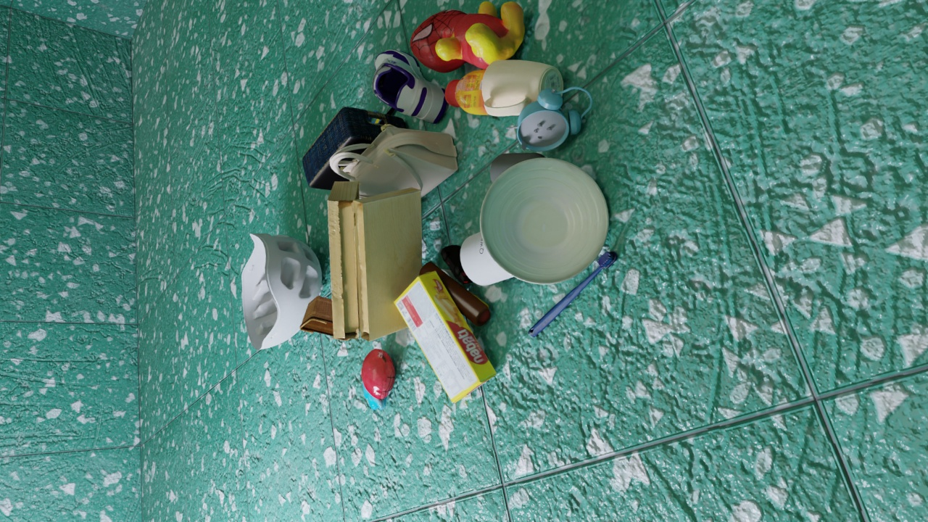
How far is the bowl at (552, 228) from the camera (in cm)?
93.9
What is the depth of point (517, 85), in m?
0.957
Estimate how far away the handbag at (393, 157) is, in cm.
118.8
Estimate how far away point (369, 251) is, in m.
1.069
